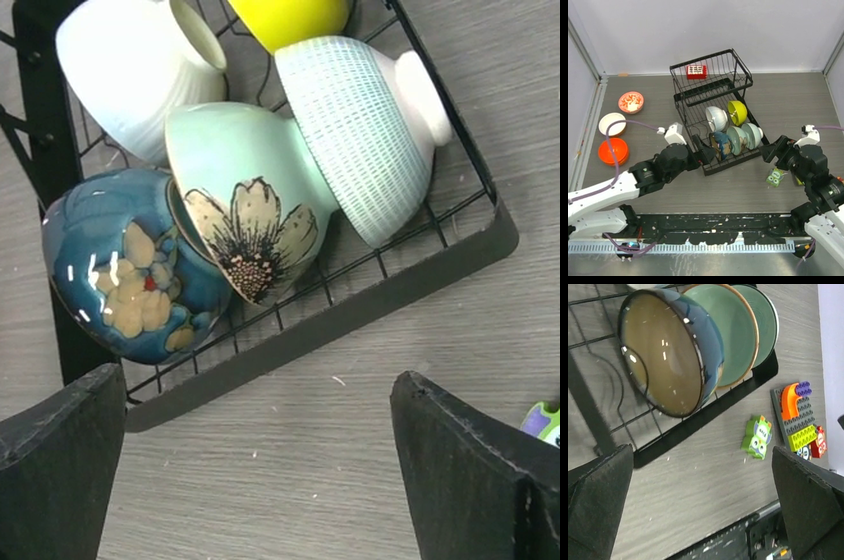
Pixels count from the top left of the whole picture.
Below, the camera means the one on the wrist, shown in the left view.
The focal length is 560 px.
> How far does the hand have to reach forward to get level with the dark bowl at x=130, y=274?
approx. 0.116 m
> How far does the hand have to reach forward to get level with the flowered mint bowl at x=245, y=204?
approx. 0.122 m
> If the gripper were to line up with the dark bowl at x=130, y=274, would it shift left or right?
left
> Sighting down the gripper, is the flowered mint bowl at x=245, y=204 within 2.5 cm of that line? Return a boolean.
false
